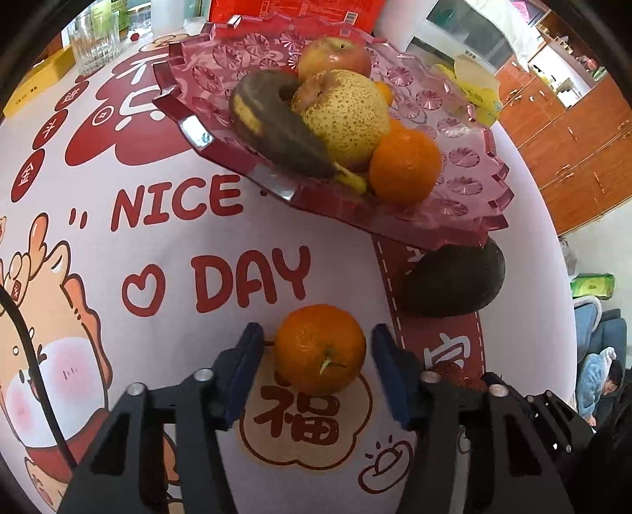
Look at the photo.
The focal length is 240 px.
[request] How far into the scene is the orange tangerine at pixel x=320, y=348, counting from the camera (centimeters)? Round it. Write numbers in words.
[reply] Ten centimetres.
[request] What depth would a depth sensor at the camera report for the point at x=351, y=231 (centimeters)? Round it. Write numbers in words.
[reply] Sixteen centimetres.
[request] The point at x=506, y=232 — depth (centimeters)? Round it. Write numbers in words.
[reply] Twenty-three centimetres.
